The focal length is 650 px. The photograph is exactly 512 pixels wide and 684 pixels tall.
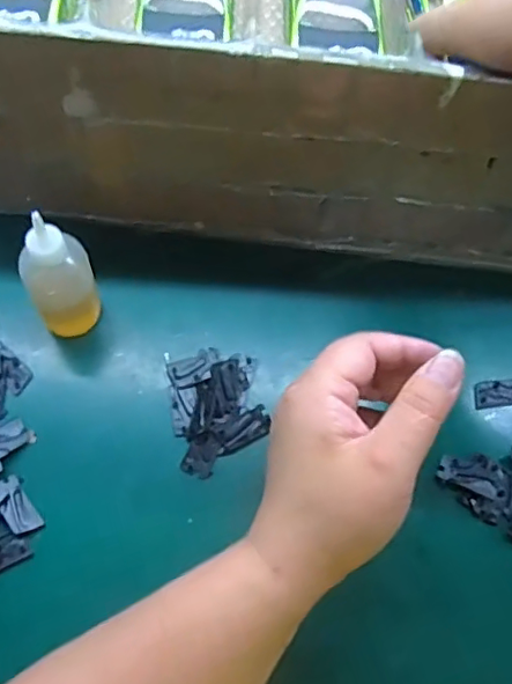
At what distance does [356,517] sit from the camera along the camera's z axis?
0.902 feet

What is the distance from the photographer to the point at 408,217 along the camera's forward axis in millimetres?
428

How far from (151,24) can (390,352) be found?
0.689 feet

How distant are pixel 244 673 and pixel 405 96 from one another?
280mm

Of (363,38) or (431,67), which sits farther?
(363,38)

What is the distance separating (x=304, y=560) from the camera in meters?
0.28

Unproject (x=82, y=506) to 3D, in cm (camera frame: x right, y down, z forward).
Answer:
(-9.9, 9.4, 37.3)

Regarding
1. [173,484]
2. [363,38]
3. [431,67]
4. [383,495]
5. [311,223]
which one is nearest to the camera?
[383,495]

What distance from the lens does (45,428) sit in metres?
0.39

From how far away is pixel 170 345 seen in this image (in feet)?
1.36

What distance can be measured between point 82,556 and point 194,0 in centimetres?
32.7

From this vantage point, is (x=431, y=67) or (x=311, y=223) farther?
(x=311, y=223)

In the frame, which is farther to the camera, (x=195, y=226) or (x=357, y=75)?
(x=195, y=226)

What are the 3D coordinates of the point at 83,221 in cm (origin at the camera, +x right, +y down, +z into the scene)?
(-11.9, -8.3, 44.5)

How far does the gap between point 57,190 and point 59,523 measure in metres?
0.20

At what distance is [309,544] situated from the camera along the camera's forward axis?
0.917 ft

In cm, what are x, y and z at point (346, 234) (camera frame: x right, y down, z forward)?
(6.0, -7.2, 43.7)

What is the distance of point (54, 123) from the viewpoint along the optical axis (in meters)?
0.36

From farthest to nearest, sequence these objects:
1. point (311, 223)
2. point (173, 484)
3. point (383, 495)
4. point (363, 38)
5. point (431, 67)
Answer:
1. point (311, 223)
2. point (173, 484)
3. point (363, 38)
4. point (431, 67)
5. point (383, 495)

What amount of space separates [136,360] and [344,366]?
0.16 m

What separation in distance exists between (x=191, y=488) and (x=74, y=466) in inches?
2.75

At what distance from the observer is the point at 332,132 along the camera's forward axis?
0.35 m

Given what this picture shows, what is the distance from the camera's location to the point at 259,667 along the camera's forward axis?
298 mm
